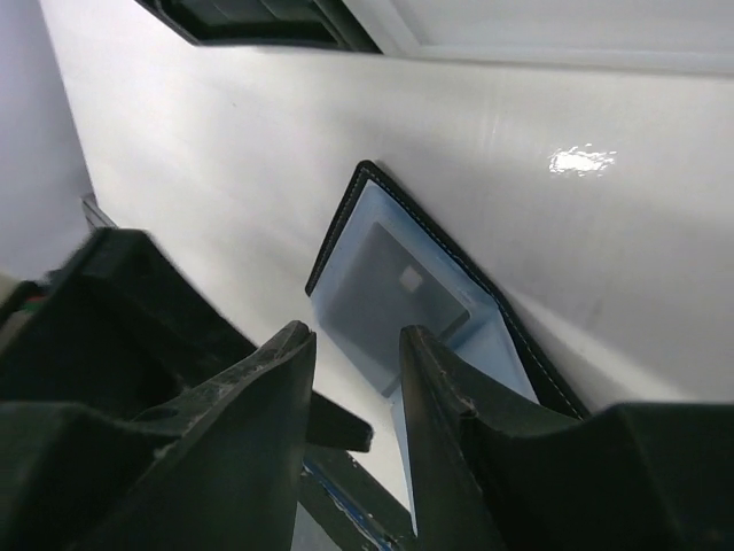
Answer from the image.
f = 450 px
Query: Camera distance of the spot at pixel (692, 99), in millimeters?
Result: That's 110 mm.
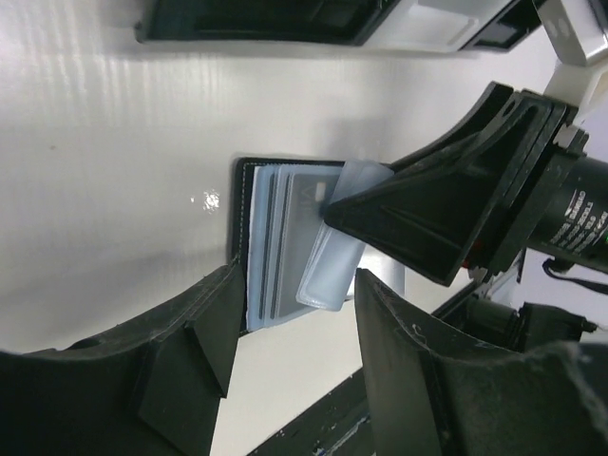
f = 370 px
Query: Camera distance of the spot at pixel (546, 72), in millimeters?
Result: That's 582 mm.
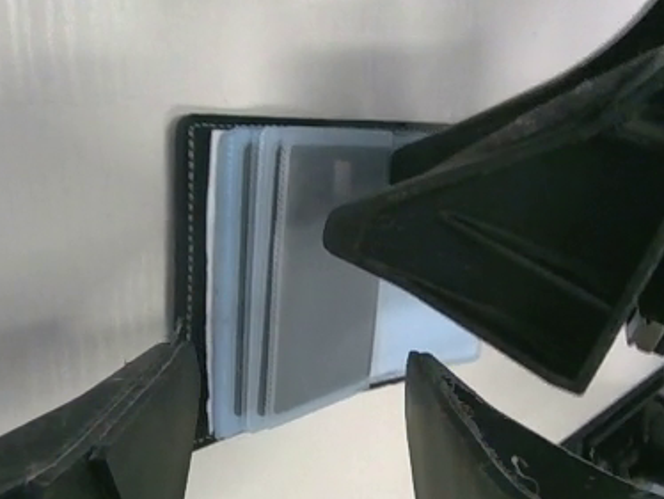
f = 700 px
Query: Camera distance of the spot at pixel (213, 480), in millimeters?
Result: That's 229 mm.
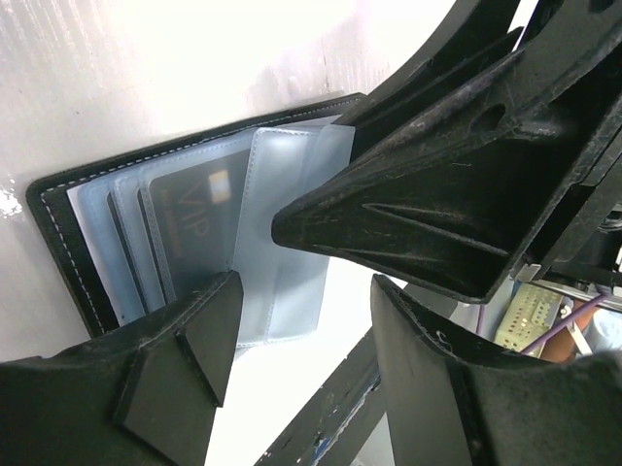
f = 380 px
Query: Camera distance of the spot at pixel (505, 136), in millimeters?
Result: That's 107 mm.
